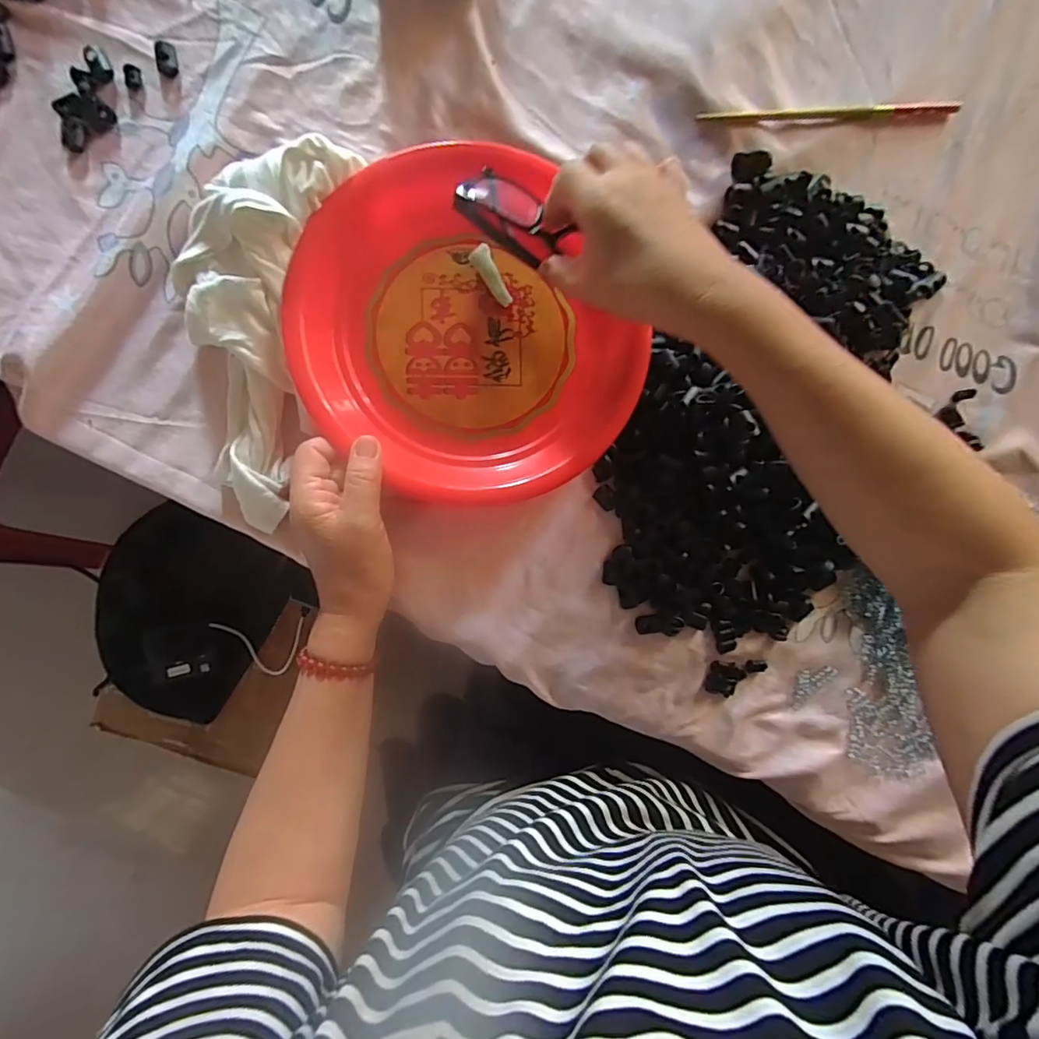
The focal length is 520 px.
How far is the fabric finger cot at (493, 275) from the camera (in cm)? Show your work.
Endpoints: (476, 245), (504, 308)
True size ≈ 5.2 cm
Size in the image = √((504 − 476)² + (308 − 245)²) = 69 px
Distance from the camera = focal length × true size / size in the image = 520 × 5.2 / 69 = 39.2 cm
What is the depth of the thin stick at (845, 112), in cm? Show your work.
Endpoints: (697, 121), (961, 108)
True size ≈ 21.1 cm
Size in the image = √((961 − 697)² + (121 − 108)²) = 264 px
Distance from the camera = focal length × true size / size in the image = 520 × 21.1 / 264 = 41.6 cm
